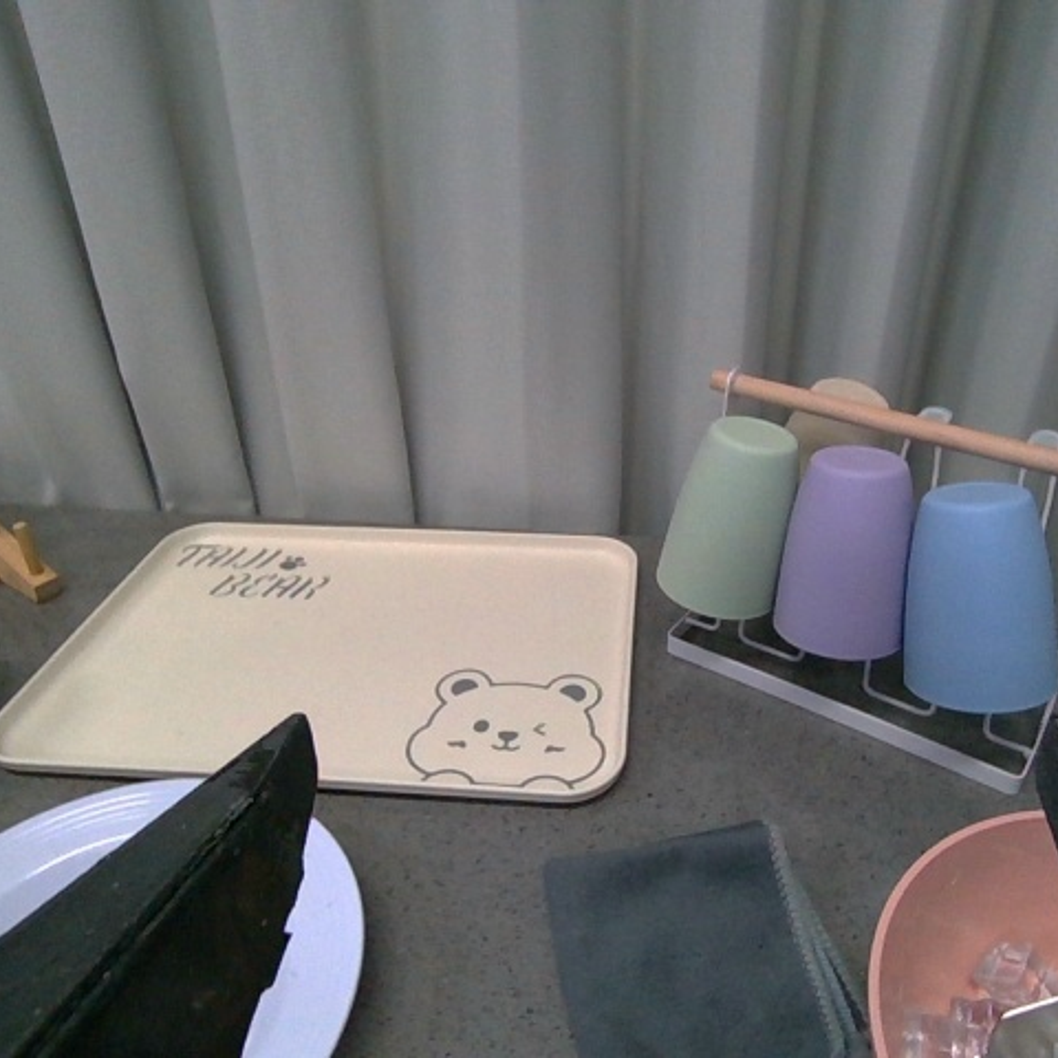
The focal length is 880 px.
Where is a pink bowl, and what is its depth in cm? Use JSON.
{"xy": [931, 953], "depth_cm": 33.9}
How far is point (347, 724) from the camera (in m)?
0.538
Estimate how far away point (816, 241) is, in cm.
65.6
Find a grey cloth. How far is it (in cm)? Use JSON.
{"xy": [697, 953], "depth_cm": 39.2}
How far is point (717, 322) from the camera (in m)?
0.653
